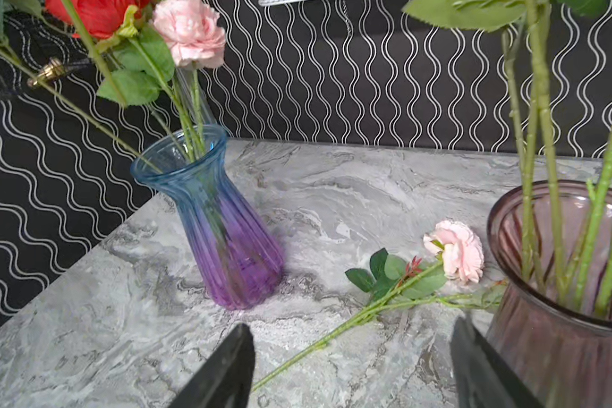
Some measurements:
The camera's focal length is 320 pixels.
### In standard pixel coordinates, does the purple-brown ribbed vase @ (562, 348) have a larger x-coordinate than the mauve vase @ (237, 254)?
yes

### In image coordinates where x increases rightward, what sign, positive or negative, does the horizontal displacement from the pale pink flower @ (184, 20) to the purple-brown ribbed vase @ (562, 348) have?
positive

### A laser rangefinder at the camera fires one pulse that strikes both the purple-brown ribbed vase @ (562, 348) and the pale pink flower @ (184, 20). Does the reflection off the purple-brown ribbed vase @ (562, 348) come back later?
no

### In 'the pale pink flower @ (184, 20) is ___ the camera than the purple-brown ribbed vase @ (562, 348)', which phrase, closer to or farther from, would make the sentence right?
farther from

